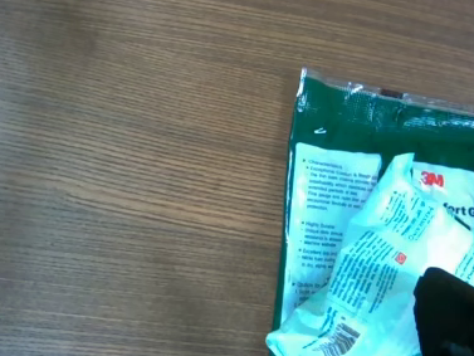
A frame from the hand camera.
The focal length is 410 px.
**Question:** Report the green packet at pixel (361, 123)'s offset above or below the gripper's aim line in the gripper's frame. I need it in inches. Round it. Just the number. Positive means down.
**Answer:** 1

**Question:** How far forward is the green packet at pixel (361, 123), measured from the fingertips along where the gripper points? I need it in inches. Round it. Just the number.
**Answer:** 6

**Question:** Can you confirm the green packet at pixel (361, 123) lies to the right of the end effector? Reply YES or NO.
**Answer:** YES

